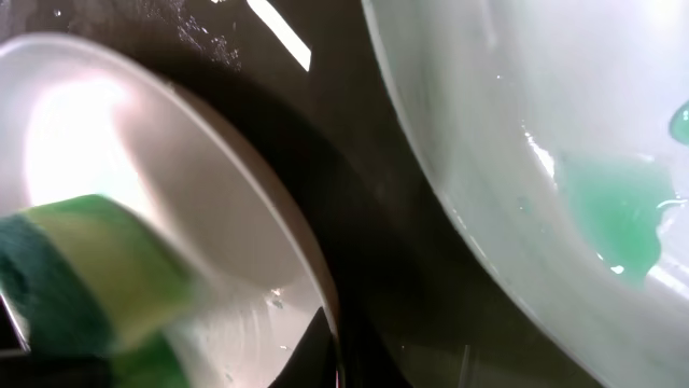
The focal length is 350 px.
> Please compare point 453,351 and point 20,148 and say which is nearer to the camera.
Point 453,351.
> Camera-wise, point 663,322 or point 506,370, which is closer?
Point 663,322.
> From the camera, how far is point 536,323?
Approx. 3.1 inches.
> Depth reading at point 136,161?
Approx. 4.9 inches.
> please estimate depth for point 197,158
Approx. 4.3 inches.
